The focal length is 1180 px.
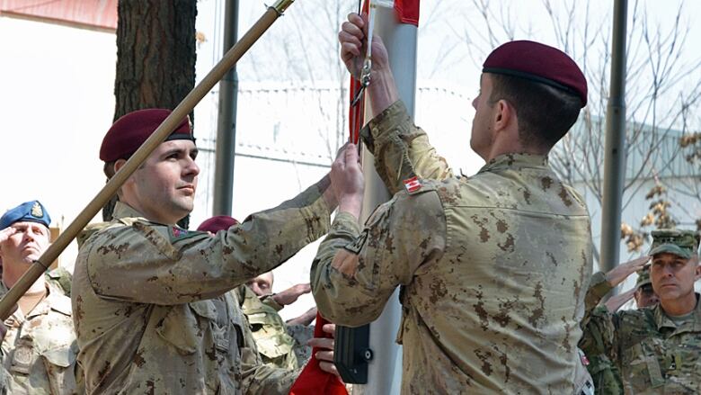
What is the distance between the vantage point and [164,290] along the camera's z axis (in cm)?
404

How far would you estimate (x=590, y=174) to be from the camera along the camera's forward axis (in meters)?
19.2

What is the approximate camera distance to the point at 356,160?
4.02 metres

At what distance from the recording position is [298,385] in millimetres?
4359

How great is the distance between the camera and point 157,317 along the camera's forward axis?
4234 millimetres

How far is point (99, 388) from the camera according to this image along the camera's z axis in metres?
4.26

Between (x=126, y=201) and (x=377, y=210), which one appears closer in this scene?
(x=377, y=210)

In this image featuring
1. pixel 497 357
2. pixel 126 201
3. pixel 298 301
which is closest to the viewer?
pixel 497 357

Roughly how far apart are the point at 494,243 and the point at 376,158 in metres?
0.87

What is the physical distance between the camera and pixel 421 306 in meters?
3.56

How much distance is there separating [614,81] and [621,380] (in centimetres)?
306

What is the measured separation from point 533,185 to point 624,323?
16.3ft

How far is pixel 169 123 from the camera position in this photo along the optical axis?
4199mm

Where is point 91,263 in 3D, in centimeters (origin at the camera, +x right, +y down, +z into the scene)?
(-93, 24, 421)

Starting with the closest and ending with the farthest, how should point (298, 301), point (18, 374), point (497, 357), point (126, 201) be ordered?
point (497, 357) → point (126, 201) → point (18, 374) → point (298, 301)

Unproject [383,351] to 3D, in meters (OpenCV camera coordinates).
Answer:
(0.14, 0.64, 4.86)

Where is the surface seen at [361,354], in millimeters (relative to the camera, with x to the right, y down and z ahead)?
(46, 634, 4766)

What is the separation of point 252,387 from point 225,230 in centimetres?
84

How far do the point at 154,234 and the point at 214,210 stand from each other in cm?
570

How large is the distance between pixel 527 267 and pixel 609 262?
669cm

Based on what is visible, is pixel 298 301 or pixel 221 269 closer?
pixel 221 269

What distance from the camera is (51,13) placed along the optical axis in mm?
15500

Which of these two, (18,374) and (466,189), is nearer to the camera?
(466,189)
